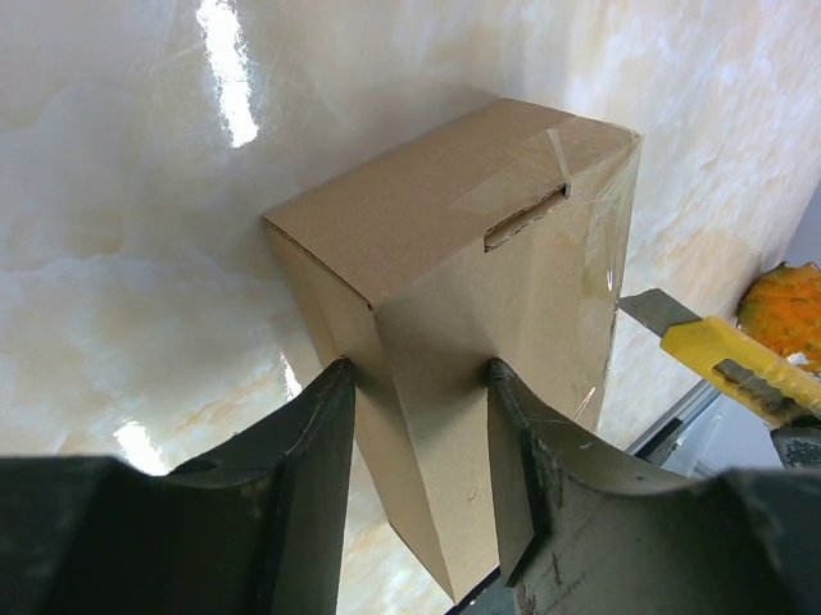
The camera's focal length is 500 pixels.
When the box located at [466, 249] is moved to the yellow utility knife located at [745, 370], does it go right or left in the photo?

right

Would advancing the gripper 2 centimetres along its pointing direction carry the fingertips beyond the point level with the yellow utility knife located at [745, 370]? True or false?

true

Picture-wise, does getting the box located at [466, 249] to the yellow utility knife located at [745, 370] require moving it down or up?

down

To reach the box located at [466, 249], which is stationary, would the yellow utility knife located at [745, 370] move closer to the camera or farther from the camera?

closer

